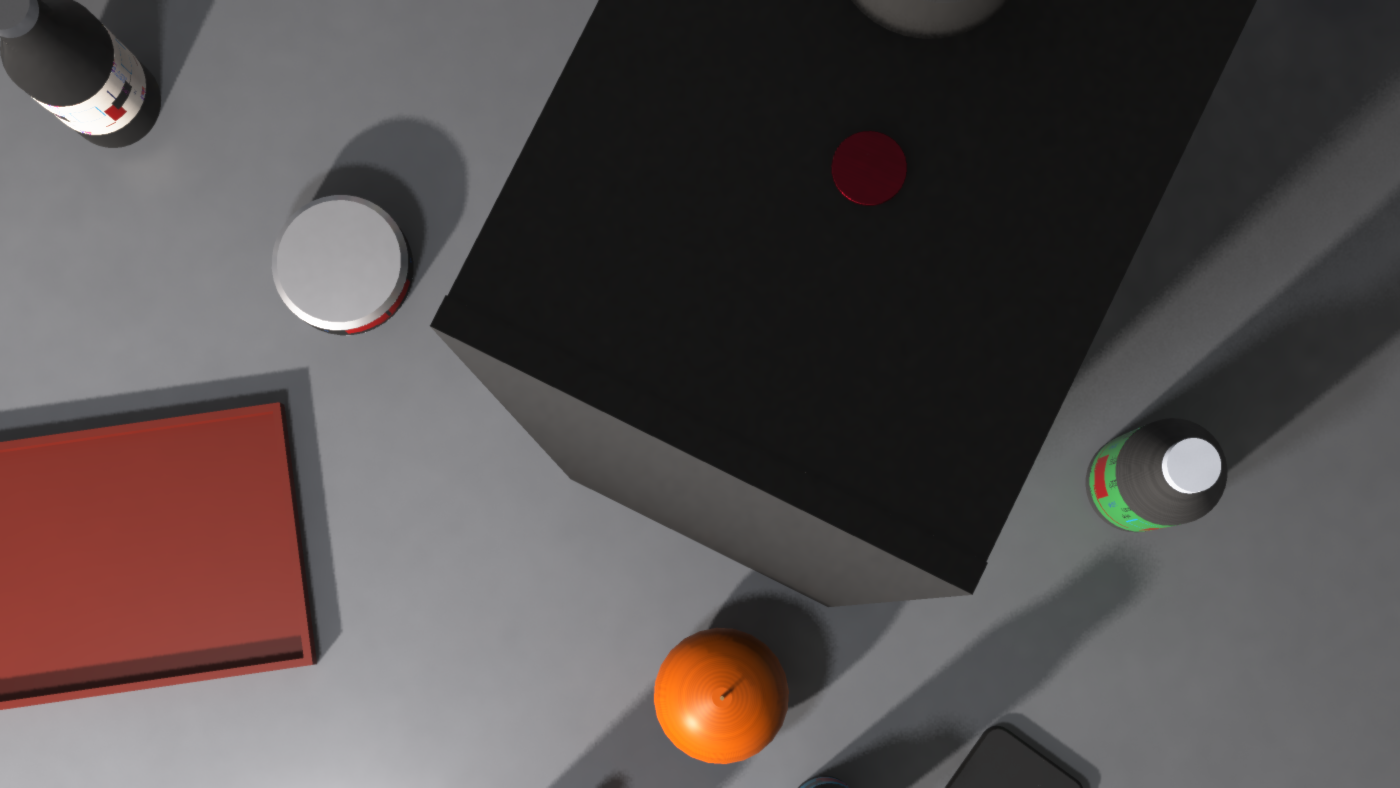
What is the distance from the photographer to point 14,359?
55.29 inches

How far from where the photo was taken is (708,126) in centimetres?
67.2

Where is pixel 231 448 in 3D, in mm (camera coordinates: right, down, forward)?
(-295, 34, 1396)

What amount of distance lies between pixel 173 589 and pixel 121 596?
0.03 m

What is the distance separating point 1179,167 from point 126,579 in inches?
28.15

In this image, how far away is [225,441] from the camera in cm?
139.6

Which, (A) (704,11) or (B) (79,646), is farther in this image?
(B) (79,646)

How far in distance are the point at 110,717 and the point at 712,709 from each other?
382 mm

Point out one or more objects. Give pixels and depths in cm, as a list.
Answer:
- can [342, 265]: 137.5 cm

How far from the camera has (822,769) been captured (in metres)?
1.38

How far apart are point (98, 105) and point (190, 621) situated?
32.3 centimetres

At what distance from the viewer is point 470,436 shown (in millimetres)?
1400

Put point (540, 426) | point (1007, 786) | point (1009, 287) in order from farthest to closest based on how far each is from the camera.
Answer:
point (1007, 786) > point (540, 426) > point (1009, 287)

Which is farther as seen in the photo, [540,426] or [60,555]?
[60,555]

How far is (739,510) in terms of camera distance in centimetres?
82.0

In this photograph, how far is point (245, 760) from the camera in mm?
1379

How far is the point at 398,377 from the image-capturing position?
140.3 centimetres

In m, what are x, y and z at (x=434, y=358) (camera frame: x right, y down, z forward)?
(-0.168, -0.022, 1.405)
